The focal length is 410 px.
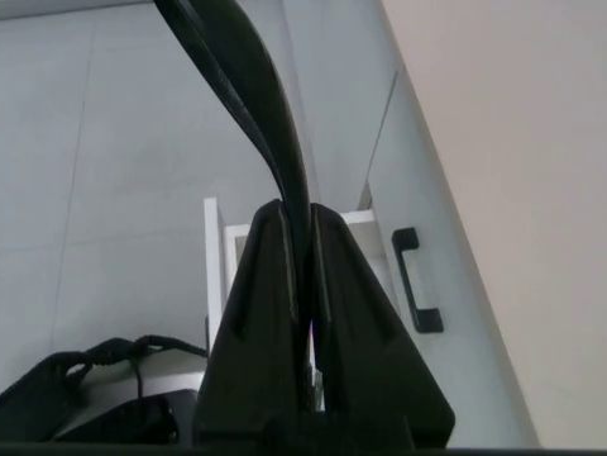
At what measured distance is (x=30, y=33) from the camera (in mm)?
1519

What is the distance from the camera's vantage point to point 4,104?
4.490ft

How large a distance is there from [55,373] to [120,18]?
1349 millimetres

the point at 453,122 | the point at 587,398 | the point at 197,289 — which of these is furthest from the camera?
the point at 197,289

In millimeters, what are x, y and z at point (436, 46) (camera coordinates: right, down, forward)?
(117, -161, 376)

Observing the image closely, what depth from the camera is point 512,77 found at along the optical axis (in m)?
0.367

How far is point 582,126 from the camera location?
350 mm

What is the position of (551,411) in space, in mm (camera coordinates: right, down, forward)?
(141, 105, 248)

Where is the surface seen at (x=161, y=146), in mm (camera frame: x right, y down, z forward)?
(-445, -254, 1251)

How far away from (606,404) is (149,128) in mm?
1296

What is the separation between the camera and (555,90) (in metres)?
0.365

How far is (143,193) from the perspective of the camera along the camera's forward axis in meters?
1.183

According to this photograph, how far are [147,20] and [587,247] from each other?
163.8cm

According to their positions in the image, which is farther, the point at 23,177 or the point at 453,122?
the point at 23,177

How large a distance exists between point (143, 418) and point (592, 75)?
0.843 m

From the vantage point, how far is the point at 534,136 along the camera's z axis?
13.37 inches

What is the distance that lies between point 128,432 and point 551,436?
749 millimetres

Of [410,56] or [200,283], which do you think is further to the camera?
[200,283]

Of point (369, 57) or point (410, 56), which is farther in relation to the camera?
point (369, 57)

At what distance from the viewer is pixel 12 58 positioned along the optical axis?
4.814ft

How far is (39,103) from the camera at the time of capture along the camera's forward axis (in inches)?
53.52

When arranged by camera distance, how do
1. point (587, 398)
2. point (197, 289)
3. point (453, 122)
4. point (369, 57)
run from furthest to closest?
point (197, 289), point (369, 57), point (453, 122), point (587, 398)

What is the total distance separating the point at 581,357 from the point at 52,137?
1.482 meters
